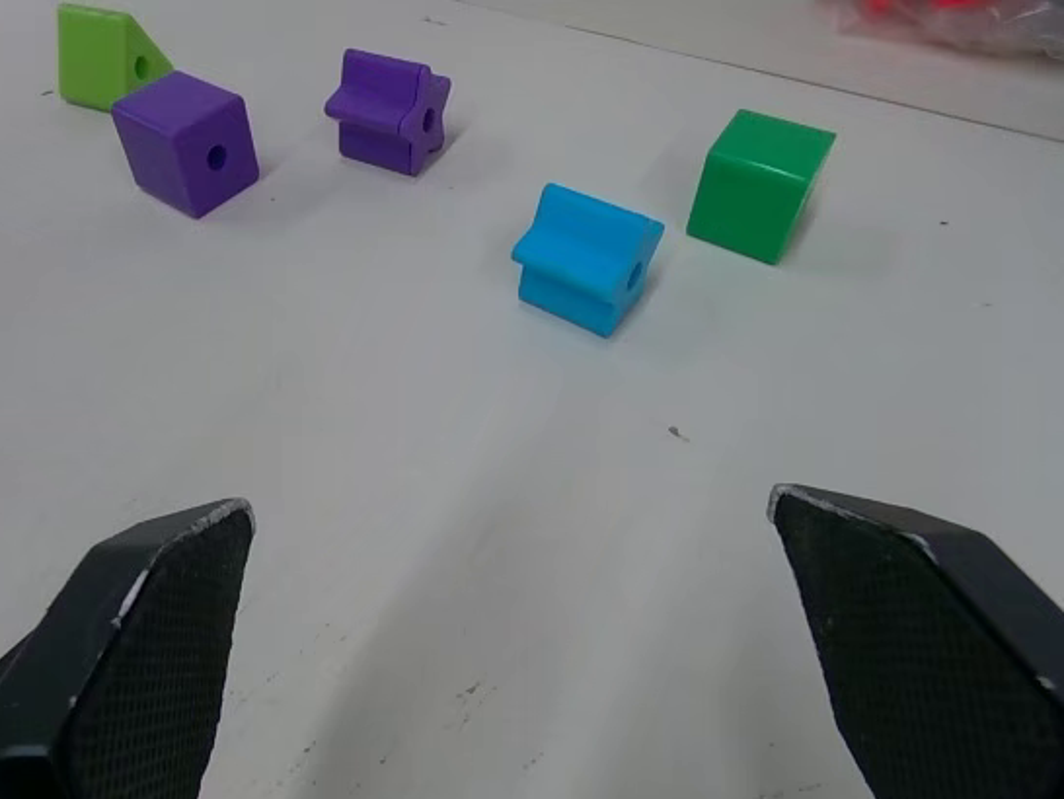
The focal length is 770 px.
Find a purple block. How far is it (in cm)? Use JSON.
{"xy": [182, 127], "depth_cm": 21.9}
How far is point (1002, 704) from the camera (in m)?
0.062
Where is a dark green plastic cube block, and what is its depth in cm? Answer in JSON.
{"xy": [762, 164], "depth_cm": 21.1}
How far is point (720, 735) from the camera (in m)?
0.137
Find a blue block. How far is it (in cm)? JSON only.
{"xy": [585, 252], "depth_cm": 20.0}
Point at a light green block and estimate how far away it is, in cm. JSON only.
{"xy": [110, 57], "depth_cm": 26.5}
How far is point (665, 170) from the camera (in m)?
0.257
